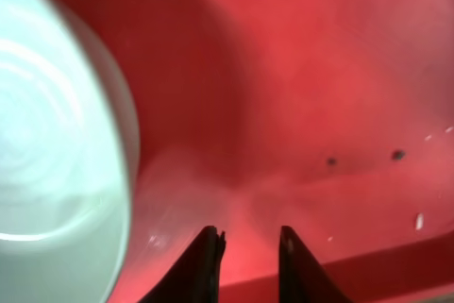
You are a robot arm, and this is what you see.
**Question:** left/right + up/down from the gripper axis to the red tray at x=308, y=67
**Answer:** Move 2.1 centimetres right and 4.5 centimetres up.

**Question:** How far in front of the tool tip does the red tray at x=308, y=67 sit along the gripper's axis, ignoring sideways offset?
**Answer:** Roughly 3.9 centimetres.

